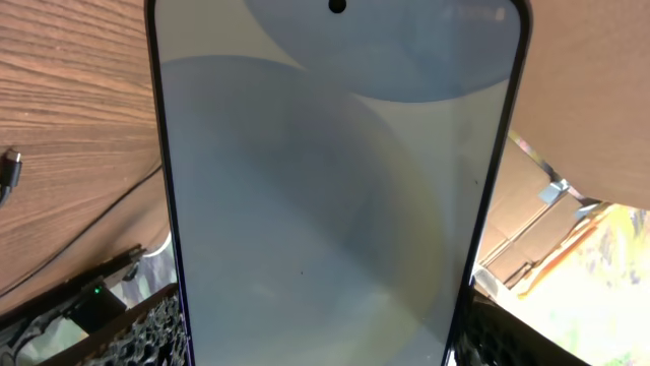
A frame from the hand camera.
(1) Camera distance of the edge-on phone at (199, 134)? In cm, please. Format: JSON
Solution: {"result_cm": null}
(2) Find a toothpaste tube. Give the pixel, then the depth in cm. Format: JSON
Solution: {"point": null, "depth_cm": null}
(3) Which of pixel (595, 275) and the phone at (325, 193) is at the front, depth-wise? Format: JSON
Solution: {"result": "phone at (325, 193)"}
